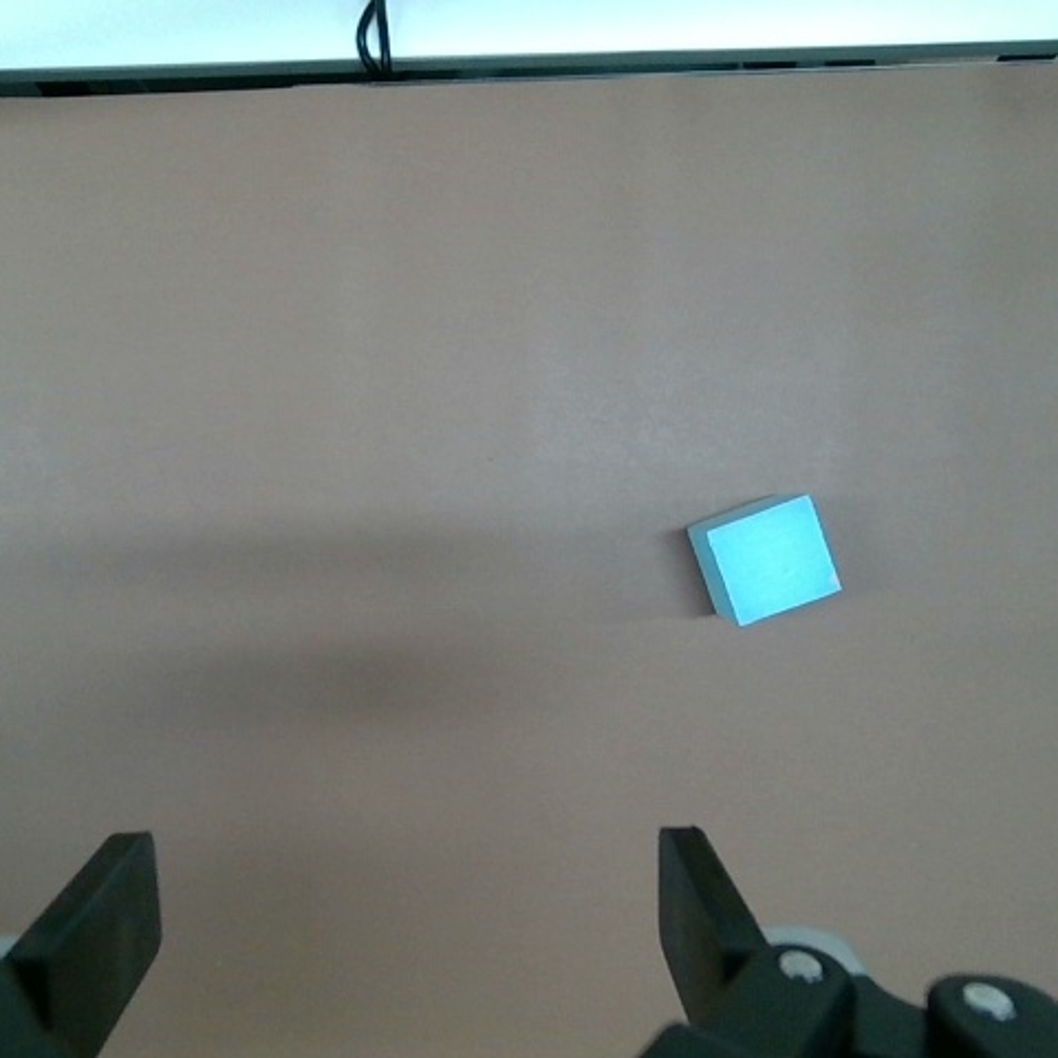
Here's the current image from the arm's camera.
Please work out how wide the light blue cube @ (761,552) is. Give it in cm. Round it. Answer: Approx. 7 centimeters
